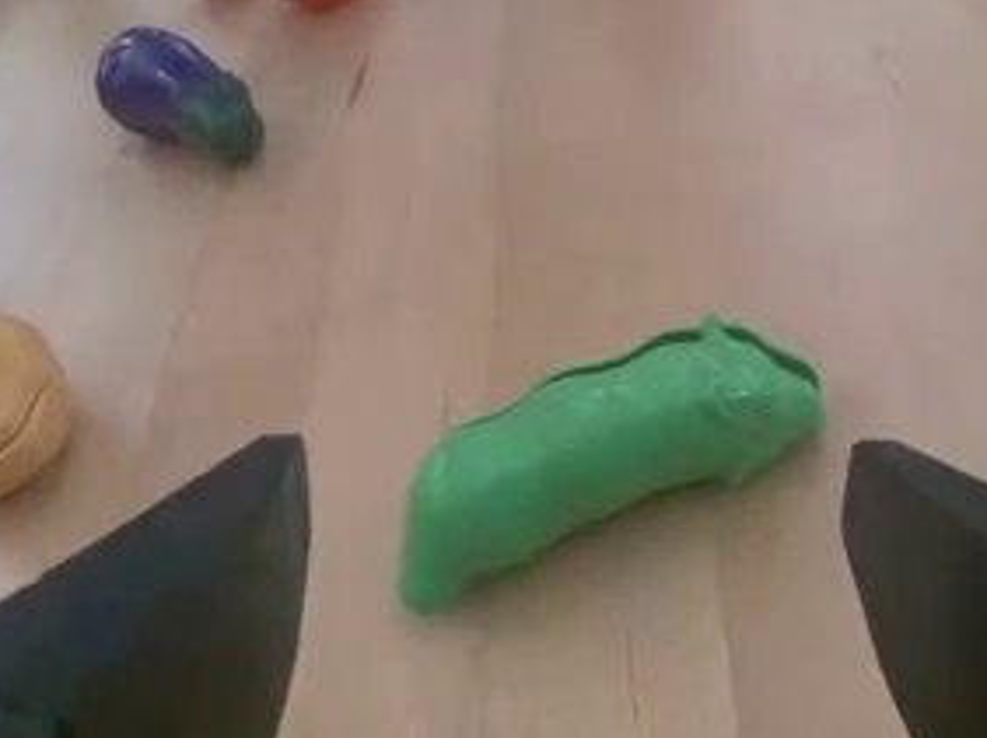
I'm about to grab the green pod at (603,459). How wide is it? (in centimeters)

approx. 3.1 centimeters

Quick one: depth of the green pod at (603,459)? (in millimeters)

approx. 224 millimeters

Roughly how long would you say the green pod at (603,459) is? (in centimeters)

approx. 9.1 centimeters

